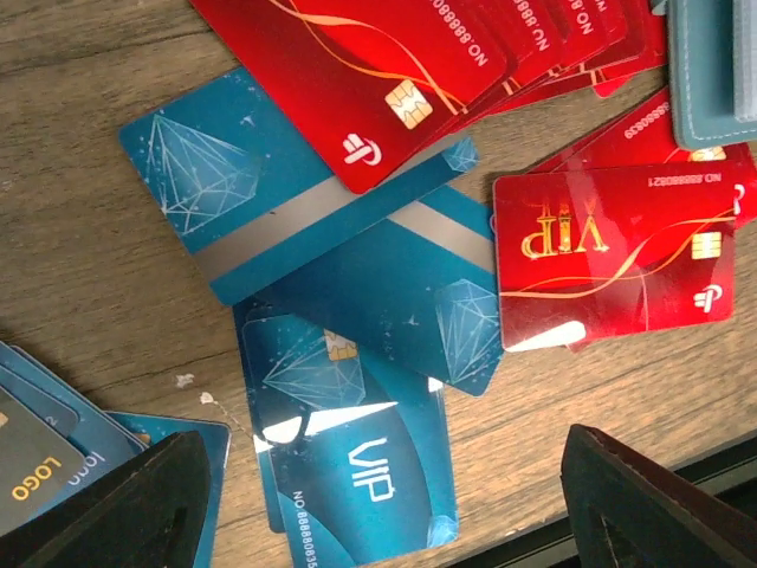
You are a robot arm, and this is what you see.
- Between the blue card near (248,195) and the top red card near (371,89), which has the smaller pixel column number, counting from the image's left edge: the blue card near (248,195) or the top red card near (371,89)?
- the blue card
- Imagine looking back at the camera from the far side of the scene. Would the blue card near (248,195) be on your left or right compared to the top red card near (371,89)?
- right
